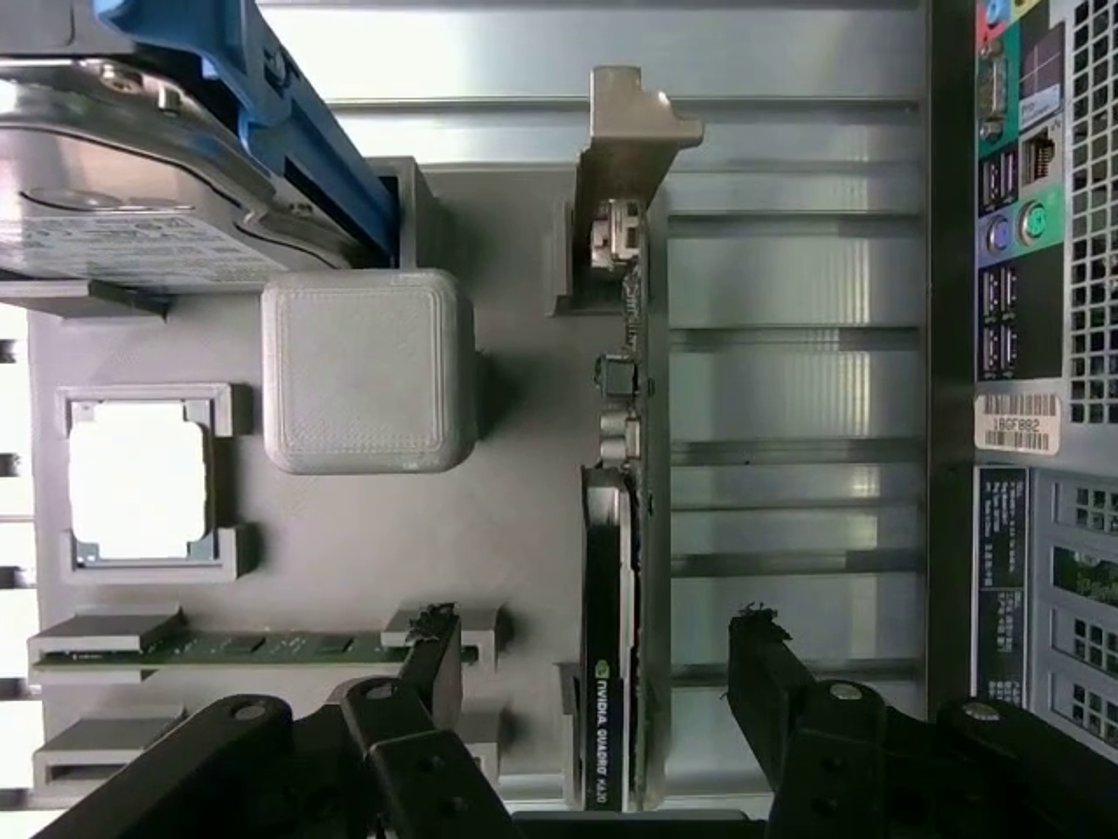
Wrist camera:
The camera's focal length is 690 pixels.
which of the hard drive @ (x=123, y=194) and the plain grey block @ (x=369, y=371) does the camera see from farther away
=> the hard drive
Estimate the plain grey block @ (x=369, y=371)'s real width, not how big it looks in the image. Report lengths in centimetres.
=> around 3 centimetres
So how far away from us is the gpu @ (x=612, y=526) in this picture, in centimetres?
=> around 16 centimetres
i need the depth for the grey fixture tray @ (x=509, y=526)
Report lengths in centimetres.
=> around 24 centimetres
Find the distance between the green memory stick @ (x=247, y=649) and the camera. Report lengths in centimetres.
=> around 22 centimetres
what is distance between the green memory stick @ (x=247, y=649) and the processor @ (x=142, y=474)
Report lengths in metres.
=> around 0.07 metres
